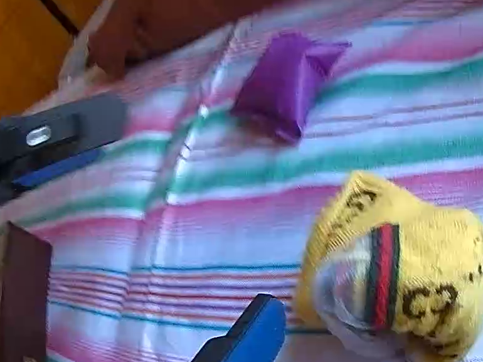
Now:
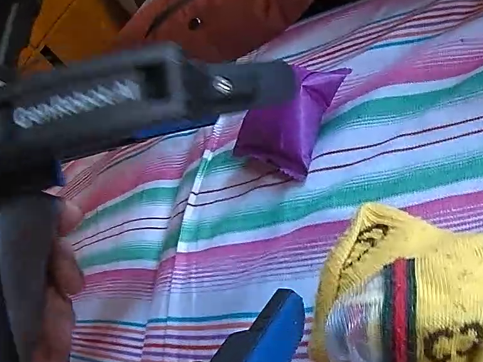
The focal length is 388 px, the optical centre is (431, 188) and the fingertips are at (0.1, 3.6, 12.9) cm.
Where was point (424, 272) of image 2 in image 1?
[407, 237]
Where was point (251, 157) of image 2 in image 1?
[247, 117]
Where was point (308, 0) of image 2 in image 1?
out of view
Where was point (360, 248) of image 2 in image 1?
[349, 211]
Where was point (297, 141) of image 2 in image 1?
[293, 106]
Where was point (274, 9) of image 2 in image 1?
out of view
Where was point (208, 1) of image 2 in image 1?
out of view
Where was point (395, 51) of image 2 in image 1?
[395, 30]
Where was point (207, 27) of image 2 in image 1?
out of view
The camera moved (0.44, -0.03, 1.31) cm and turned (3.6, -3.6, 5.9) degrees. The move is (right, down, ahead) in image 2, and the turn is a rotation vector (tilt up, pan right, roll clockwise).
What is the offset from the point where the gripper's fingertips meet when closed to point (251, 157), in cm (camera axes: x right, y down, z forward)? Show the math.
Match in image 1: (247, 117)
Lens distortion: too large to triangulate
Estimated depth ≈ 20.4 cm
Right of the camera ≈ -10.3 cm
Down from the camera ≈ -1.8 cm
Offset = (right, down, depth) - fingertips = (-10.3, -1.8, 20.4) - (0.1, 3.6, 12.9) = (-10.4, -5.4, 7.5) cm
If I closed now, would that point be between the fingertips? no
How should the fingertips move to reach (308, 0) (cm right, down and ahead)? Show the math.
Match in image 1: out of view, so can't triangulate
Estimated depth ≈ 24.0 cm
Right of the camera ≈ -8.7 cm
Down from the camera ≈ -13.2 cm
Offset = (right, down, depth) - fingertips = (-8.7, -13.2, 24.0) - (0.1, 3.6, 12.9) = (-8.8, -16.8, 11.1) cm
If I closed now, would that point be between the fingertips? no
